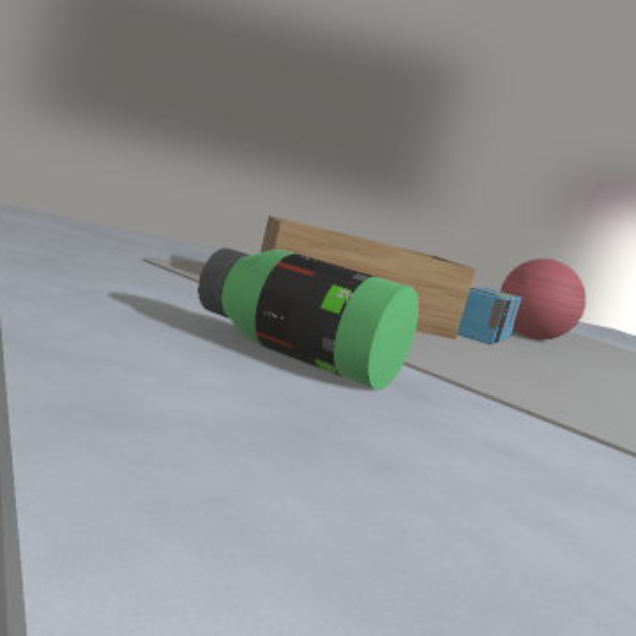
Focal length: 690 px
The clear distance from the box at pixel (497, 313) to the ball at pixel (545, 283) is 0.8 cm.
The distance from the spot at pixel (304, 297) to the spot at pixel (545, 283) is 33.1 cm.
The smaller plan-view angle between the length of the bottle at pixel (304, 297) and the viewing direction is 63 deg.
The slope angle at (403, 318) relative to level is 90 deg.
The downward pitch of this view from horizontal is 9 deg.
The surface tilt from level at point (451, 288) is 90 deg.
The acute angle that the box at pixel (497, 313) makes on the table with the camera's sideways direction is 65 deg.
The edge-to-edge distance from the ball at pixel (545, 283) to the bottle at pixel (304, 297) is 28.5 cm.
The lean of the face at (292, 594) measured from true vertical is 90 deg.
